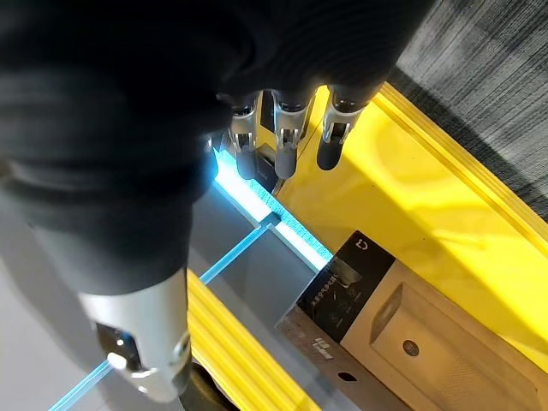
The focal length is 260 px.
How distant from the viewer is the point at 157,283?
0.077m

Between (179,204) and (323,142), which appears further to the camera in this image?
(323,142)

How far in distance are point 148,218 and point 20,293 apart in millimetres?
1127

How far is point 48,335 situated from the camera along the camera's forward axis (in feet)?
2.654

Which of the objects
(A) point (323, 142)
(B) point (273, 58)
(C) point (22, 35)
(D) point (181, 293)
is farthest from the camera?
(A) point (323, 142)

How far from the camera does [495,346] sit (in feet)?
1.964

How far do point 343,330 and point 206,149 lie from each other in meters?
0.590

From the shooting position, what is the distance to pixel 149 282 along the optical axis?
0.076 meters

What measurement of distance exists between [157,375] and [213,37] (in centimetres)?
11.5

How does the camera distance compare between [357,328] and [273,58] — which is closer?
[273,58]

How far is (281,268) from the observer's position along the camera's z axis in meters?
1.107

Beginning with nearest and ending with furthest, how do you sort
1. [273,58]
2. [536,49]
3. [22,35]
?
[22,35] → [273,58] → [536,49]

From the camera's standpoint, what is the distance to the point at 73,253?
6.3cm

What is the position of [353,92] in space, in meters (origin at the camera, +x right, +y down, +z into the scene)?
(0.038, -0.053, 0.114)

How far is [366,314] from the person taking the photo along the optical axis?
58.2 cm

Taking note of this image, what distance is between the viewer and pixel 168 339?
3.77 inches

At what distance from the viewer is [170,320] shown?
0.091 m

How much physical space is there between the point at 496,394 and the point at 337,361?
1.093 feet

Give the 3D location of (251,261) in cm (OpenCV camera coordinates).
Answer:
(-6.5, 20.1, 109.5)

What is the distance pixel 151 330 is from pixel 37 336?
1.037 metres

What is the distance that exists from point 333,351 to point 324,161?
0.518 metres

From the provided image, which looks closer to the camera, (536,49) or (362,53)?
(362,53)

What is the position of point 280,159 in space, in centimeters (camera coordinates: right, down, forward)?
(1.0, -4.0, 19.3)
